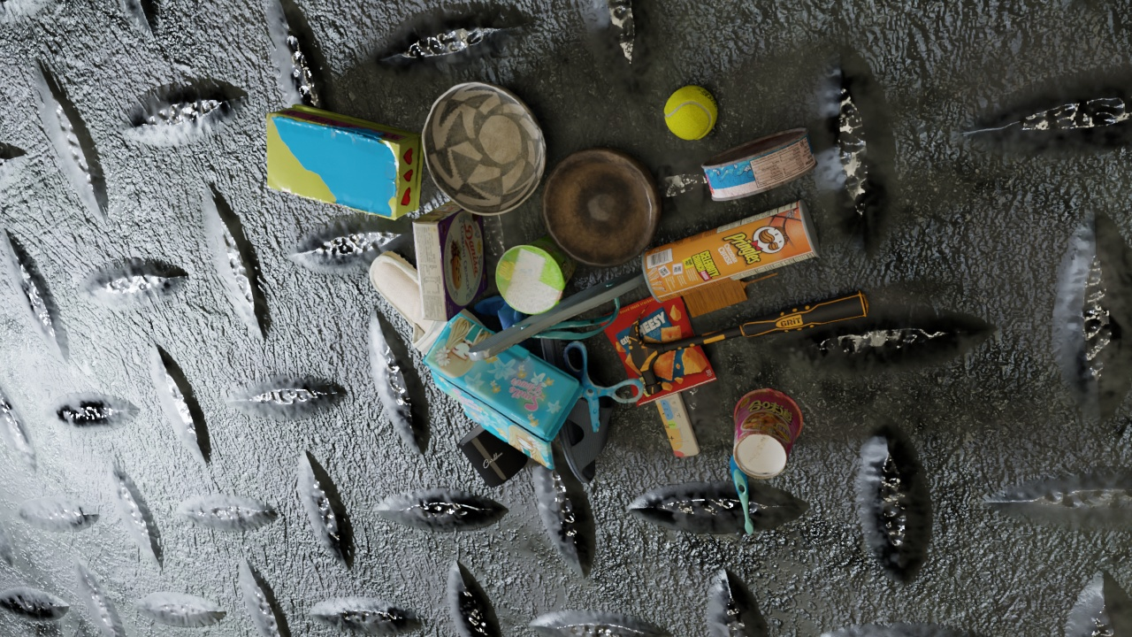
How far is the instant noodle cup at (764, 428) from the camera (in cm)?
112.4
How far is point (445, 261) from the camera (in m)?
1.135
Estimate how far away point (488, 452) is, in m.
1.266
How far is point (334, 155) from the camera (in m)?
1.157
